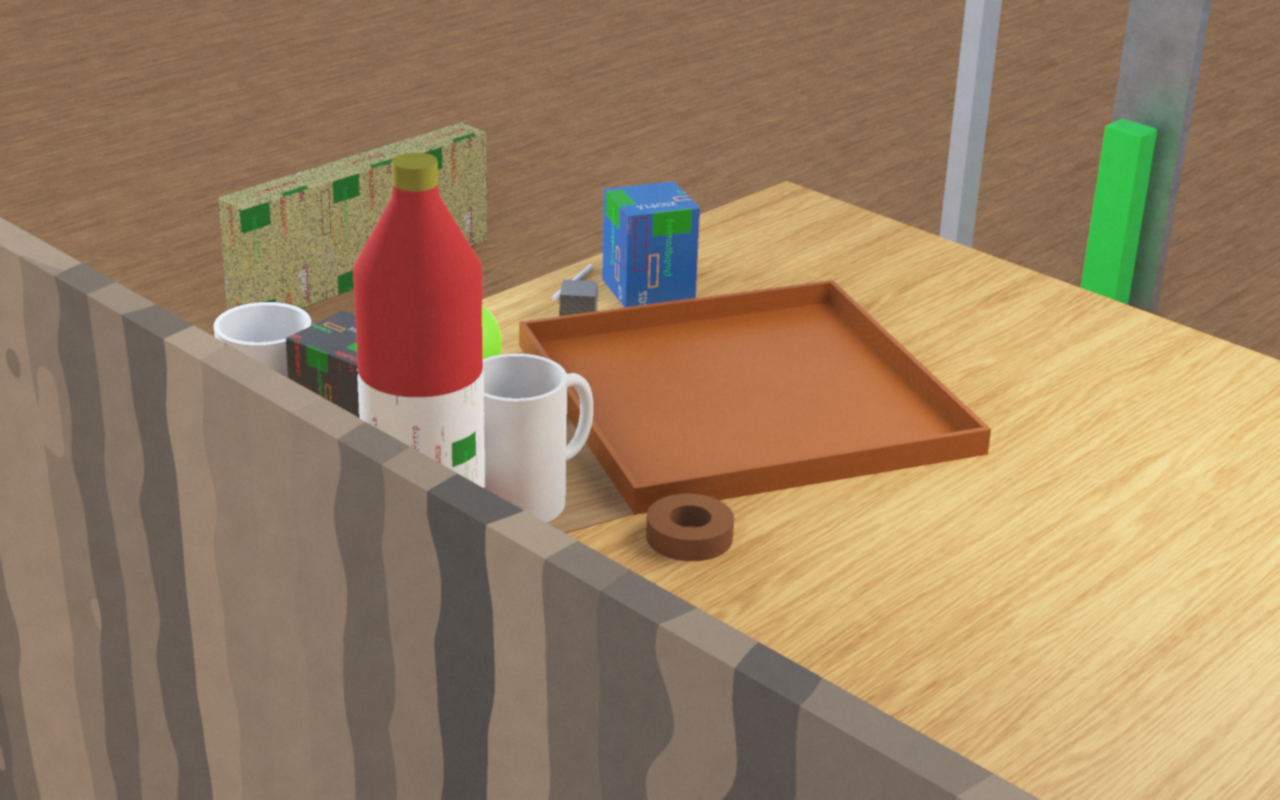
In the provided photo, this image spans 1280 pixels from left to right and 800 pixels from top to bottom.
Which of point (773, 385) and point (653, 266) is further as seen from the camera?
point (653, 266)

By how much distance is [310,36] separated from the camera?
506.5cm

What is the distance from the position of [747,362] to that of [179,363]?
0.81 metres

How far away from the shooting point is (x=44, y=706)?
48.73 inches

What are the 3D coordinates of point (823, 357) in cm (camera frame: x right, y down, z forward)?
(16.5, -3.8, 171.7)

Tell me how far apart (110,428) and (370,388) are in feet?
0.98

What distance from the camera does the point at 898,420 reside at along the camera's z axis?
1618mm

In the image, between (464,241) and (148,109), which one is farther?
(148,109)

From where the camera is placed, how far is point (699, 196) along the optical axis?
4.17 m

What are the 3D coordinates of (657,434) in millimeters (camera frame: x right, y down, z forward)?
(15, 29, 1584)

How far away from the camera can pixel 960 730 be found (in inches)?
49.38

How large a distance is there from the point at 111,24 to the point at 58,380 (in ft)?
14.11

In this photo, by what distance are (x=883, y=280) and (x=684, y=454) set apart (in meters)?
0.41

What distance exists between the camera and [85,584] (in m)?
1.13

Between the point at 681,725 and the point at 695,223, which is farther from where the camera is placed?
the point at 695,223

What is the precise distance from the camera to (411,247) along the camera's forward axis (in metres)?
1.27

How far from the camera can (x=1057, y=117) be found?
15.351ft
